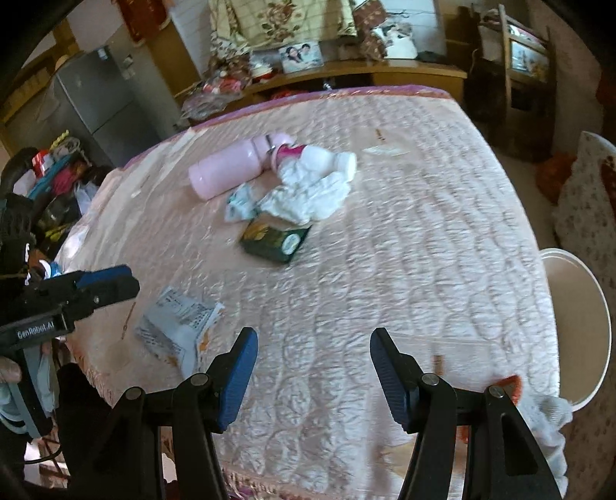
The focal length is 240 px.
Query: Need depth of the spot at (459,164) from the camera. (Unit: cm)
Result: The spot at (459,164) sits about 26.8 centimetres away.
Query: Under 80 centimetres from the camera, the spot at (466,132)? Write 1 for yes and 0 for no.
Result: 1
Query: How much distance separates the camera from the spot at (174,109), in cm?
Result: About 148.1 centimetres.
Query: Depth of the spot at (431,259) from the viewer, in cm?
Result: About 20.6 centimetres.
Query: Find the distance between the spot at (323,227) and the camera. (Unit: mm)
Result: 262 millimetres or so.
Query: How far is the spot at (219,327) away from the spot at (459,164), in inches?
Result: ~14.8 inches
